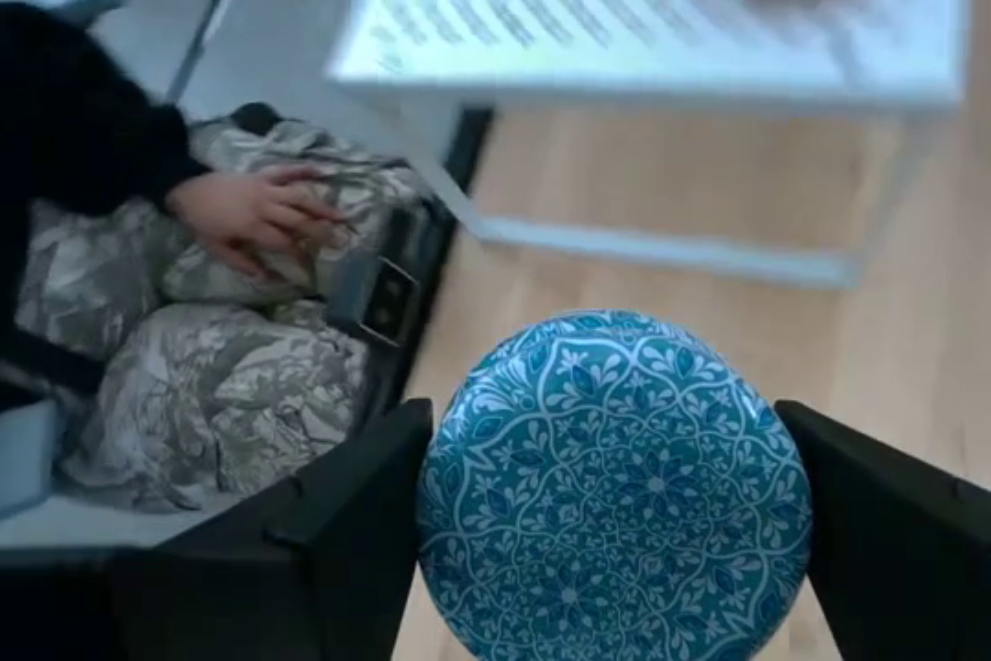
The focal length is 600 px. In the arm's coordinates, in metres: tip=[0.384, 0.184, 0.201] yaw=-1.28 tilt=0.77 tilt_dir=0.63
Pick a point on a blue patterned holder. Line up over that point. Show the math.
Blue patterned holder: pixel (613, 485)
Where the gripper would land: (609, 429)
Gap right in the image ≈ 0.005 m
Gap up in the image ≈ -0.012 m
Image right, in the arm's axes = (cos(yaw), sin(yaw)) = (cos(-1.28), sin(-1.28)) = (0.287, -0.958)
Image up, in the arm's axes = (-sin(yaw), cos(yaw)) = (0.958, 0.287)
Move = gap right × image right + gap up × image up = 0.005 × (0.287, -0.958) + (-0.012) × (0.958, 0.287) = (-0.010, -0.008) m
New position = tip + move = (0.384, 0.184) + (-0.010, -0.008) = (0.374, 0.176) m
Length of the move = √((-0.010)² + (-0.008)²) = 0.013 m
Lined up already (within 0.02 m)? 0.013 < 0.02, so yes
